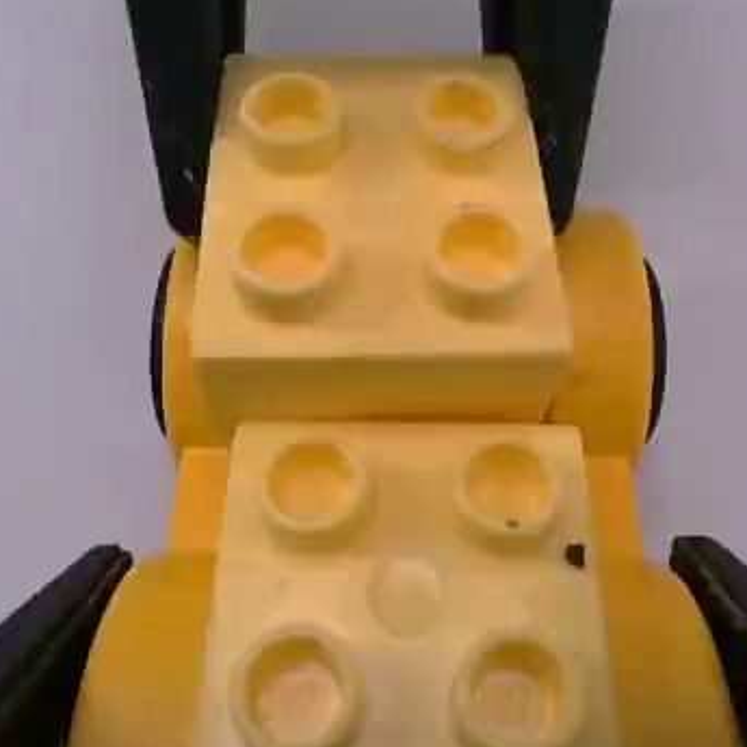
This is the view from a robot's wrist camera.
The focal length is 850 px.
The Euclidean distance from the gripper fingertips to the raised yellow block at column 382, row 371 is 3.3cm.
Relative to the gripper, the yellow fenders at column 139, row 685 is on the left.
